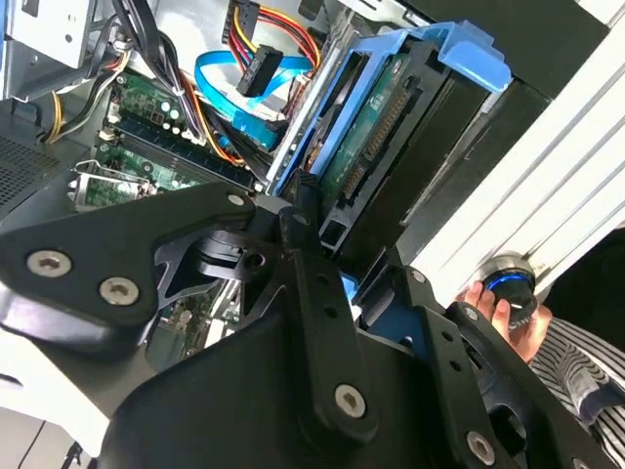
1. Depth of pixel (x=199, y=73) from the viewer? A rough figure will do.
0.20 m
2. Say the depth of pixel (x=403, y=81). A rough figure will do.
0.11 m
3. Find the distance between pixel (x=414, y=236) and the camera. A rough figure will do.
0.24 m
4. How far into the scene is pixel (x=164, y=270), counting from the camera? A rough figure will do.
0.09 m
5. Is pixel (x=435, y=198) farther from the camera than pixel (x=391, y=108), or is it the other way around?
Pixel (x=435, y=198)
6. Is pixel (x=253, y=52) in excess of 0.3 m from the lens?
No
